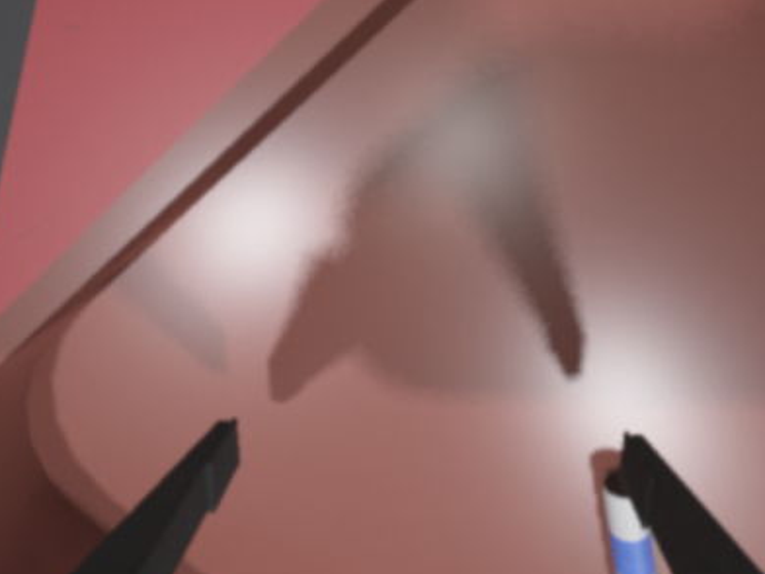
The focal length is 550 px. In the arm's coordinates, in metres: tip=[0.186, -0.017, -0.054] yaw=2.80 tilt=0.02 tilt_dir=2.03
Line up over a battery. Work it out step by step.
Battery: at (631, 557)
Going straight down, the gripper lands at: (428, 399)
Gap right in the image ≈ 0.054 m
Gap up in the image ≈ -0.038 m
Image right, in the arm's axes = (cos(yaw), sin(yaw)) = (cos(2.80), sin(2.80)) = (-0.942, 0.335)
Image up, in the arm's axes = (-sin(yaw), cos(yaw)) = (-0.335, -0.942)
Move = gap right × image right + gap up × image up = 0.054 × (-0.942, 0.335) + (-0.038) × (-0.335, -0.942) = (-0.038, 0.054) m
Goal = tip + move = (0.186, -0.017) + (-0.038, 0.054) = (0.148, 0.037) m
Distance to move = √((-0.038)² + 0.054²) = 0.066 m
Lined up to begin with (within 0.02 m)? 0.066 ≥ 0.02, so no
